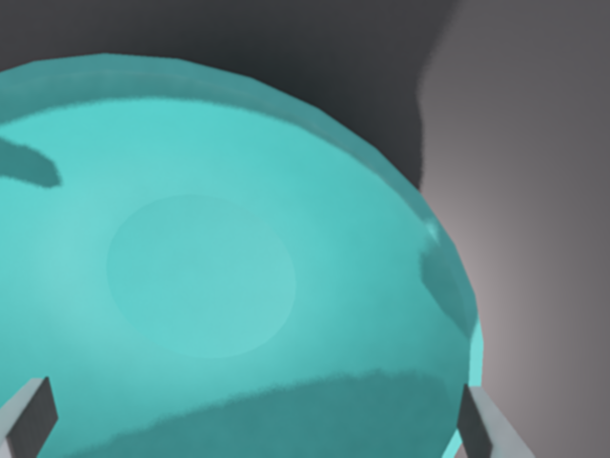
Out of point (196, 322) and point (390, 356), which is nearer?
point (390, 356)

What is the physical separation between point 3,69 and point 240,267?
0.313ft

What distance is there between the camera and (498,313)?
18.8 centimetres

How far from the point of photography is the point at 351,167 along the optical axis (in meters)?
0.133

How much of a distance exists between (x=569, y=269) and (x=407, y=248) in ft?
0.238

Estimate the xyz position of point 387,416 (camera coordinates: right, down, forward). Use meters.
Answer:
(0.027, 0.061, 0.170)

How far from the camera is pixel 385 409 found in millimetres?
170

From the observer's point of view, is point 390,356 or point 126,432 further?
point 126,432

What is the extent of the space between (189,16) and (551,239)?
13.4 centimetres

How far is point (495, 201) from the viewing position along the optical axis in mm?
169

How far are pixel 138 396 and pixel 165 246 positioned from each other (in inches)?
2.48

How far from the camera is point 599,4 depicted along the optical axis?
0.143 meters

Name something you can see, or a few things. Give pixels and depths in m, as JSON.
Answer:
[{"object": "bowl", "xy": [169, 272], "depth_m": 0.181}]

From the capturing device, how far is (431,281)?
140mm

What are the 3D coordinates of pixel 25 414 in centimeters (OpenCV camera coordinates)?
(-6.0, 4.0, 11.1)

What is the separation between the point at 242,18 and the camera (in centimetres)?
14.8

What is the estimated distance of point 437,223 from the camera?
11.5cm
